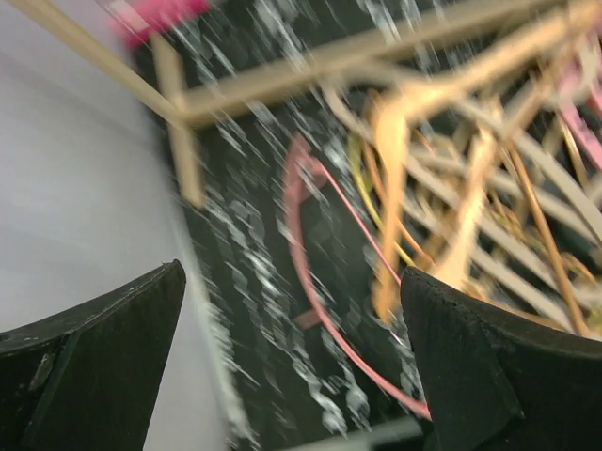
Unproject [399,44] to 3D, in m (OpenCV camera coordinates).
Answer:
(0.142, -0.248, 0.495)

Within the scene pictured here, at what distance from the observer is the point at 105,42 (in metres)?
0.572

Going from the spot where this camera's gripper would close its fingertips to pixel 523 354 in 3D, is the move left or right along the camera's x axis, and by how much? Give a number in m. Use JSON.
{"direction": "right", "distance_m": 0.045}

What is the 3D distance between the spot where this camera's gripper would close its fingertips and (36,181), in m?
0.327

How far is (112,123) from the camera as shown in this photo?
1.680ft

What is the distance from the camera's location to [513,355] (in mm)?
72

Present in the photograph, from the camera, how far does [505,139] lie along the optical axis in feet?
1.417

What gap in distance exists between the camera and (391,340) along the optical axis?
488 mm

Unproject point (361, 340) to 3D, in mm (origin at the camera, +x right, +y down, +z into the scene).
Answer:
(91, 152, 496)

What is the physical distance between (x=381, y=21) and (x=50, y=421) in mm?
612

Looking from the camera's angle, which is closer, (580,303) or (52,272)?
(52,272)

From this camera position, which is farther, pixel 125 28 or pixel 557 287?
pixel 125 28

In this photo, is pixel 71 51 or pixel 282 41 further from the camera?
pixel 282 41

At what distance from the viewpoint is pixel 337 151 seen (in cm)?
53.3

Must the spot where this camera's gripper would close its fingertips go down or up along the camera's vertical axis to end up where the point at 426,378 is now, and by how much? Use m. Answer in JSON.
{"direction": "down", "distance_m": 0.030}

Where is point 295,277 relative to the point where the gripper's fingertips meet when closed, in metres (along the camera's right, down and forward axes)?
(0.004, 0.052, 0.374)

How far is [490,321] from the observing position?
8.8 centimetres

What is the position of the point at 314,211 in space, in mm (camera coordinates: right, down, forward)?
(29, -23, 529)

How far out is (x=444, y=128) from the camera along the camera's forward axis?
0.480 meters

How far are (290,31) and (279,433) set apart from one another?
59.3cm

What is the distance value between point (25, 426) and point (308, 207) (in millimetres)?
475

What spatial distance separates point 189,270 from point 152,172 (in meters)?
0.164

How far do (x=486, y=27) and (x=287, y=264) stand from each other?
42.0cm

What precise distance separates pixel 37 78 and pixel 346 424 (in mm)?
558

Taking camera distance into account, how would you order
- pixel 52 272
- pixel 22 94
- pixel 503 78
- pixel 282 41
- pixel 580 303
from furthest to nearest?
pixel 282 41 > pixel 503 78 > pixel 580 303 > pixel 22 94 > pixel 52 272

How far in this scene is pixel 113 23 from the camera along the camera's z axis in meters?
0.616

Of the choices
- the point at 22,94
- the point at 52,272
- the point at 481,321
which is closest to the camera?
the point at 481,321
